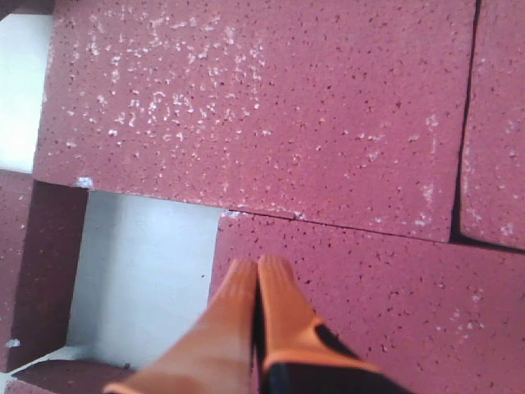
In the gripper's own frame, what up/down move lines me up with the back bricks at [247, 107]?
3.4cm up
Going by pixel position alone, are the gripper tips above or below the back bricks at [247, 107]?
below
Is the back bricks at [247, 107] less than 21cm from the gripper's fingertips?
yes
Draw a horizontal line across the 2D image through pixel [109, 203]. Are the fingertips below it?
yes
